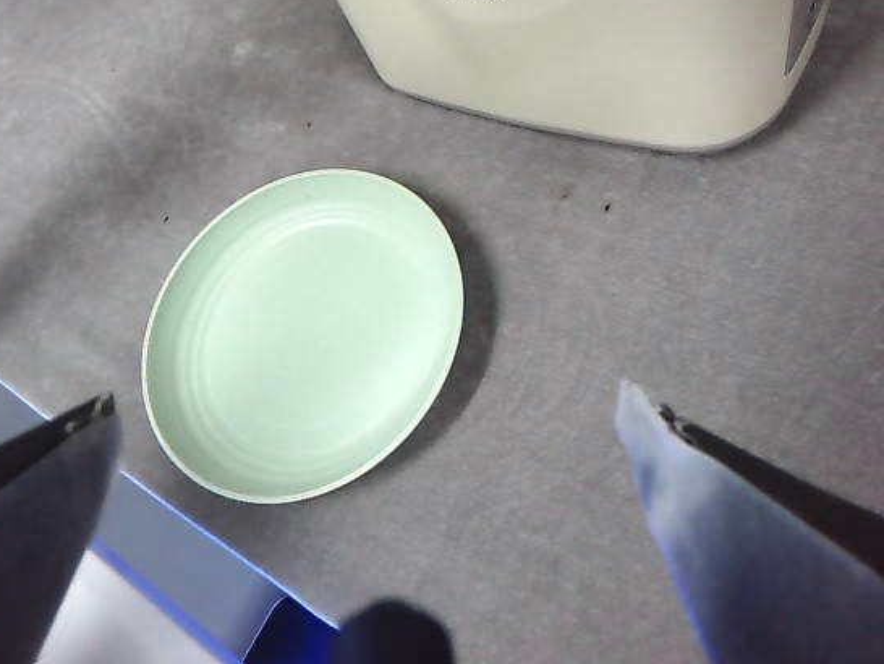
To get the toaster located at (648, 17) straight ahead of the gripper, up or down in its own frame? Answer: up
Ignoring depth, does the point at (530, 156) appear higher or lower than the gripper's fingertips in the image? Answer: higher
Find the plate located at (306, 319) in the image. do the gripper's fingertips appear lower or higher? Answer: lower
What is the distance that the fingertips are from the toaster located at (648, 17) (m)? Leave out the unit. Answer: 0.240
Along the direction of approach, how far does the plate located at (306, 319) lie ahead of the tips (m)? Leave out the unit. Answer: 0.278
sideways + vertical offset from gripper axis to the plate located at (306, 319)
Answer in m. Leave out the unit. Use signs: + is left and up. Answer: [+0.042, -0.110]
